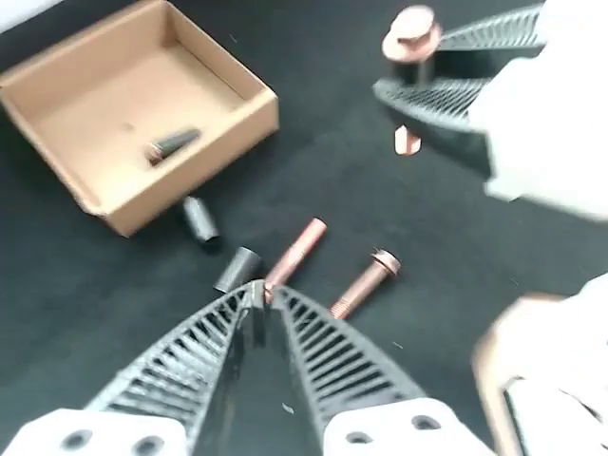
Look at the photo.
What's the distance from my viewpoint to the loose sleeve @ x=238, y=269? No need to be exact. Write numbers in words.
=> thirty centimetres
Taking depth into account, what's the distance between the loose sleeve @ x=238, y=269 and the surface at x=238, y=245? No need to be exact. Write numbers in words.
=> two centimetres
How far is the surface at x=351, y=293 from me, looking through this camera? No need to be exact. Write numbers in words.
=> thirty centimetres
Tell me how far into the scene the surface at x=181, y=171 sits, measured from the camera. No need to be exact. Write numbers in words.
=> thirty centimetres
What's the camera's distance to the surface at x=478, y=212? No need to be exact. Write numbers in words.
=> thirty-four centimetres
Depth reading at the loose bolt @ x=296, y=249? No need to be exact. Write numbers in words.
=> thirty-one centimetres
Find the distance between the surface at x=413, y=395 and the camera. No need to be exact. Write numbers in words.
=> eight centimetres
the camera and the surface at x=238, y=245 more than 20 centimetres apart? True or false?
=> true
